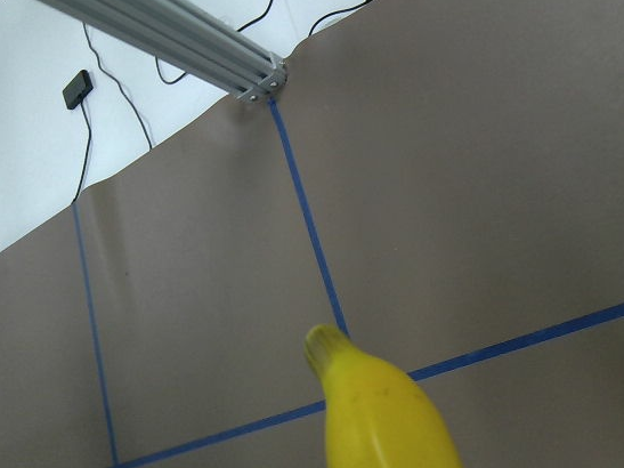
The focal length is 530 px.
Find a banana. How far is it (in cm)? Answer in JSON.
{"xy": [391, 451], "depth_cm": 13.7}
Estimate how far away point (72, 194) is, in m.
1.002
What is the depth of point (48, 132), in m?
1.069
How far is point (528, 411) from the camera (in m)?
0.461
